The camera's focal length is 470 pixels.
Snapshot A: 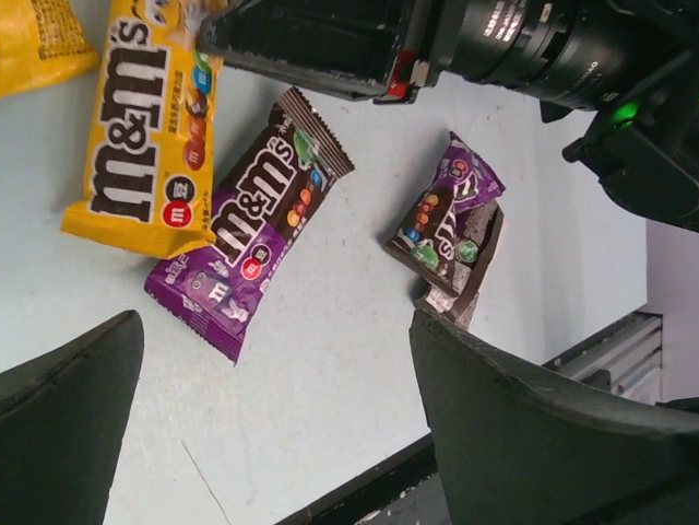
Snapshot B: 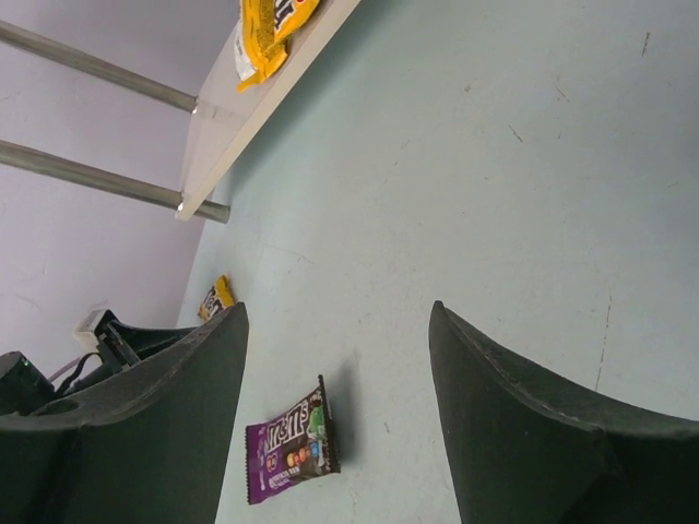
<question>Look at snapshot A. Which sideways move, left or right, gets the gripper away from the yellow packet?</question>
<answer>right</answer>
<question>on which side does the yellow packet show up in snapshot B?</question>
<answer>left</answer>
